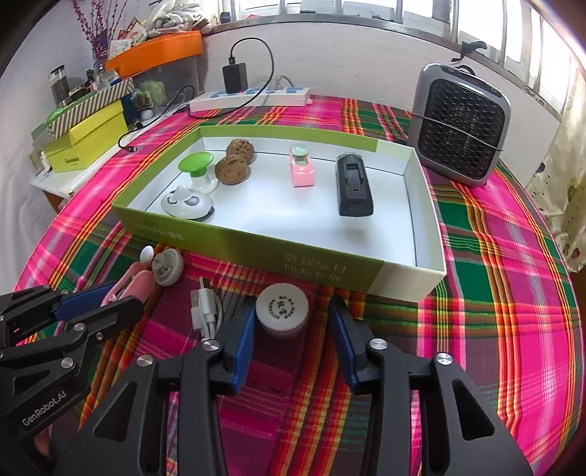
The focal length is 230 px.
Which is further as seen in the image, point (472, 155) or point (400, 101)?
point (400, 101)

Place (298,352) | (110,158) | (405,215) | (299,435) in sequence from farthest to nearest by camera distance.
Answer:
1. (110,158)
2. (405,215)
3. (298,352)
4. (299,435)

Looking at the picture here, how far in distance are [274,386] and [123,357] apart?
9.9 centimetres

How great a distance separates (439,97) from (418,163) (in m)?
0.092

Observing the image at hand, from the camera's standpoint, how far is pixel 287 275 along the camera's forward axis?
138mm

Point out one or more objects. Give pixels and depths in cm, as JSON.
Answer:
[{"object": "small white round jar", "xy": [282, 311], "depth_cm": 10.7}, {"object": "black block", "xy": [353, 187], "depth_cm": 16.3}, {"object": "grey fan heater", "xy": [460, 125], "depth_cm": 16.1}, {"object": "white round toy", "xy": [187, 203], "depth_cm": 15.5}]

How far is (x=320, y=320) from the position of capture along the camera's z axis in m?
0.122

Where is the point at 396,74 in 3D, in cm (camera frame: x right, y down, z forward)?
(24.2, -39.4, 36.4)

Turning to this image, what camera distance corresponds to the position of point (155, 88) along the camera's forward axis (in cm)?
37.4

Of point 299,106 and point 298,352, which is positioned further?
point 299,106

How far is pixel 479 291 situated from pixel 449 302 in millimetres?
37

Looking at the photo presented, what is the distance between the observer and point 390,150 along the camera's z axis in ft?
0.625

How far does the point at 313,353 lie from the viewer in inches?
4.35

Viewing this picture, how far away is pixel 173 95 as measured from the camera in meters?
0.432

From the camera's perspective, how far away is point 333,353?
0.362 feet

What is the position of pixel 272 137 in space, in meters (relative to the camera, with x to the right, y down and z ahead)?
(-0.020, -0.114, 0.216)

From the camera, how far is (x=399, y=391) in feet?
0.170

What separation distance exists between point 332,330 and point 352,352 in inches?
1.25
